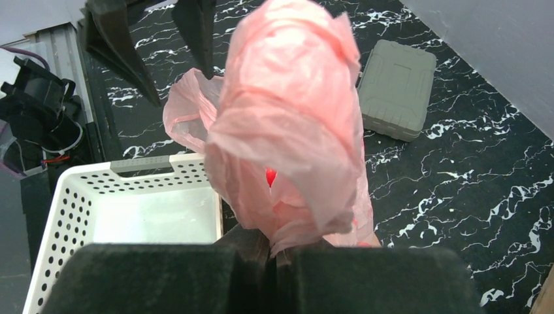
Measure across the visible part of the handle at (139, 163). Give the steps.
Real size ≈ 7.8 cm
Edge pixels: (109, 167), (169, 161)
Size in the image = √((169 − 109)² + (167 − 161)²) = 60 px
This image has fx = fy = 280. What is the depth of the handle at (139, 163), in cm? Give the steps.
Depth = focal length × real size ÷ size in the image = 280 × 7.8 ÷ 60 = 36.4 cm
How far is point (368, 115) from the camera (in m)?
0.471
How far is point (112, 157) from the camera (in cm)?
47.9
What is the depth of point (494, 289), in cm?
38.8
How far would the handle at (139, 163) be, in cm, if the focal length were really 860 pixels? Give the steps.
Depth = focal length × real size ÷ size in the image = 860 × 7.8 ÷ 60 = 111.8 cm
